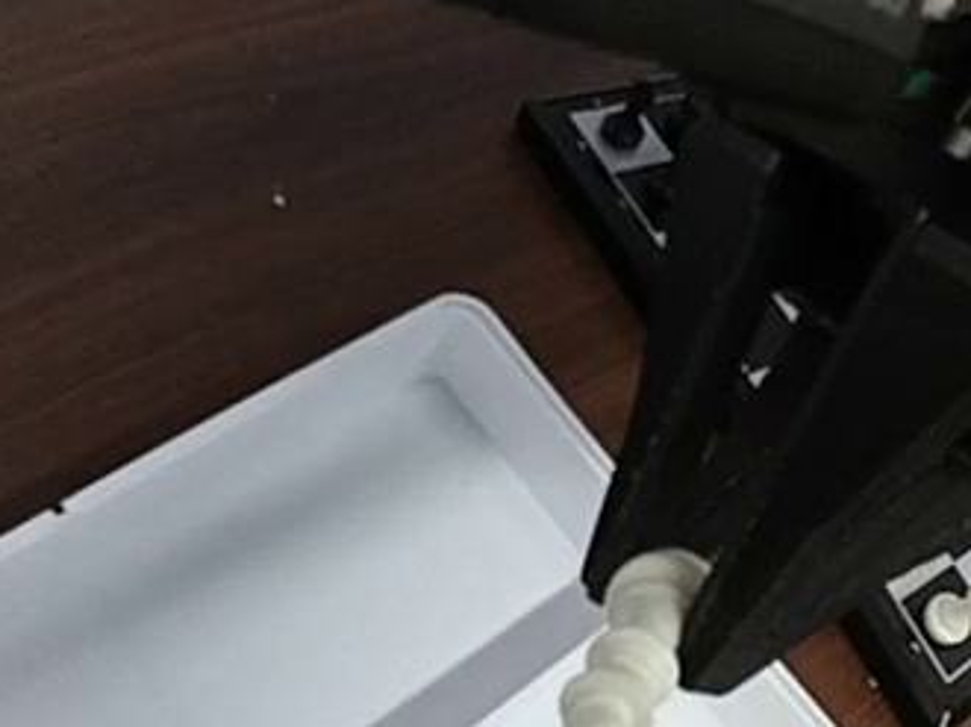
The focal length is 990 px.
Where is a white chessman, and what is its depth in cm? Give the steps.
Position in the image: (628, 675)
Endpoints: (596, 639), (677, 675)
Size in the image = sqrt((677 - 596)^2 + (675 - 639)^2) = 89 px
True size ≈ 1.2 cm
Depth = focal length * true size / size in the image = 990 * 1.2 / 89 = 13.3 cm
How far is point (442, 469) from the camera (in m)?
0.30
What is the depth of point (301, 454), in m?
0.29
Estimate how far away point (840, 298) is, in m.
0.16
